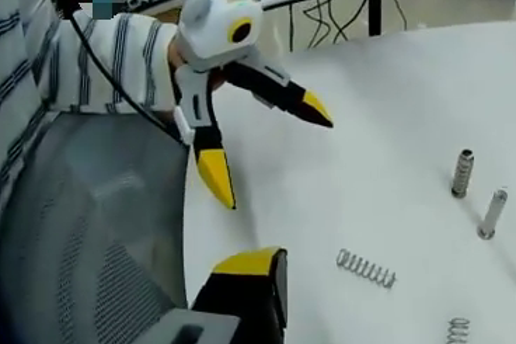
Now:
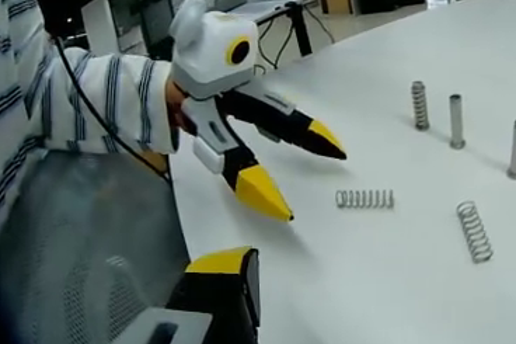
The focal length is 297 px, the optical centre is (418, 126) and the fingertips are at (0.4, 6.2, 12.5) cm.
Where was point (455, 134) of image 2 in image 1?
[488, 220]
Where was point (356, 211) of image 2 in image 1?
[353, 274]
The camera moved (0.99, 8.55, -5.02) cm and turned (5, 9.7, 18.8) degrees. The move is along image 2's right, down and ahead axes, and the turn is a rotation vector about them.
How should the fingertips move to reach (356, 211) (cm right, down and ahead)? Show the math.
In image 1: (353, 274)
Lens distortion: too large to triangulate
Depth ≈ 25.3 cm
Right of the camera ≈ -5.5 cm
Down from the camera ≈ 7.5 cm
From the fingertips = (right, down, depth) - fingertips = (-5.5, 7.5, 25.3) - (0.4, 6.2, 12.5) = (-5.9, 1.3, 12.8) cm
Between the fingers? no
